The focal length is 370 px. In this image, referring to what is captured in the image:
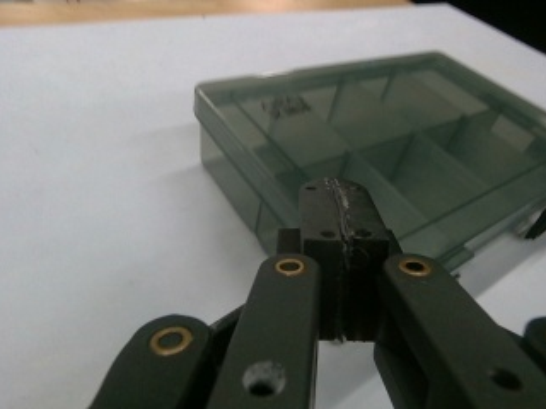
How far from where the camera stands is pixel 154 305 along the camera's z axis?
0.15 metres

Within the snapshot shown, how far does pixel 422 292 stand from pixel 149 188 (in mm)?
162

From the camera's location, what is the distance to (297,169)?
0.16 meters

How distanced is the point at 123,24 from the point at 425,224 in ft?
1.00

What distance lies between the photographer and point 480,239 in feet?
0.48

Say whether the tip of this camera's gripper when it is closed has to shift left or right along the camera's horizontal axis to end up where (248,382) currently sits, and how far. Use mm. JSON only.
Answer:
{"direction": "left", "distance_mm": 19}

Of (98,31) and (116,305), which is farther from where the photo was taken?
(98,31)

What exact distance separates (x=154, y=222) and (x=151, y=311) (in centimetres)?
4.7

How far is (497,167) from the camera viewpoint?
0.20m

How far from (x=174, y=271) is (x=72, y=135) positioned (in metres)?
0.11

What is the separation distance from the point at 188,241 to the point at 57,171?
0.265ft

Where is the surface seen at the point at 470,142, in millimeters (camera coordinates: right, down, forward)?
(120, -38, 219)

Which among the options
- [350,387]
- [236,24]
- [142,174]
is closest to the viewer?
[350,387]

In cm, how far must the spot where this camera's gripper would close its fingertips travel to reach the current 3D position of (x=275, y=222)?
4.7

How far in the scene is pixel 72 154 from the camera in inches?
8.07

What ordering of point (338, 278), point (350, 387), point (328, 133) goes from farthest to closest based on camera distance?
point (328, 133)
point (350, 387)
point (338, 278)

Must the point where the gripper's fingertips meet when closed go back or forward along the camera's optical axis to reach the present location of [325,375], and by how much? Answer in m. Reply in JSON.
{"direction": "forward", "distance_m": 0.029}

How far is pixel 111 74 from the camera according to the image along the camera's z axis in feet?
0.87

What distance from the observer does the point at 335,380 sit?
14.1 cm

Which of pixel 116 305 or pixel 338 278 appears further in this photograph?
pixel 116 305

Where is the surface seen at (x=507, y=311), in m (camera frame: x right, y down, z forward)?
(0.116, 0.053, 0.176)

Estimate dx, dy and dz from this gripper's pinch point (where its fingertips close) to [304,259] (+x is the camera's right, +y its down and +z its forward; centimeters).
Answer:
(-0.9, 0.3, -4.1)

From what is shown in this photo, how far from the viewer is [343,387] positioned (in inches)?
5.52

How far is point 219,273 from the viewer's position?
0.17m

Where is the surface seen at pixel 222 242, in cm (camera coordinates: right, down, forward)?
(-2.4, 1.8, 17.8)

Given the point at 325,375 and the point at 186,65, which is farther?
the point at 186,65

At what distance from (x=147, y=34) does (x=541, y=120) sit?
11.90 inches
